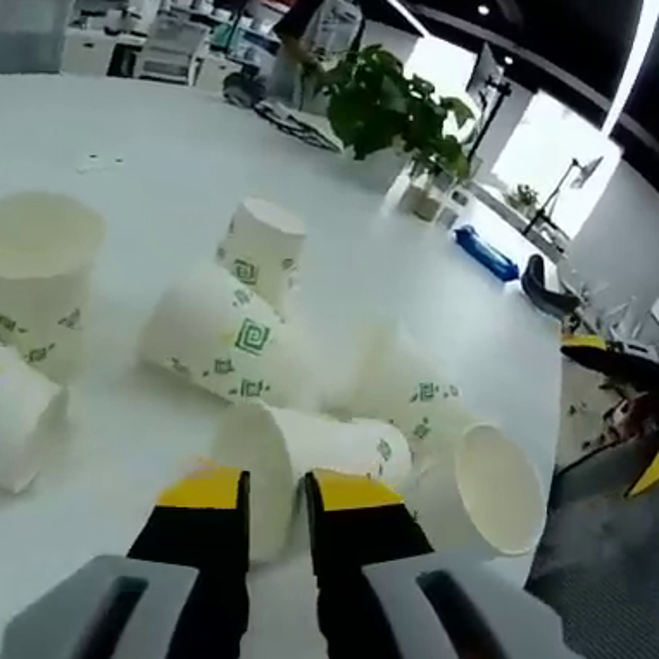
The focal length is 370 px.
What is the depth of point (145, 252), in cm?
29.0
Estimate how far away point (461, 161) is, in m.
0.686
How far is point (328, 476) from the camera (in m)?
0.101
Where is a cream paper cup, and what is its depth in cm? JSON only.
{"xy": [259, 249], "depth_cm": 23.1}
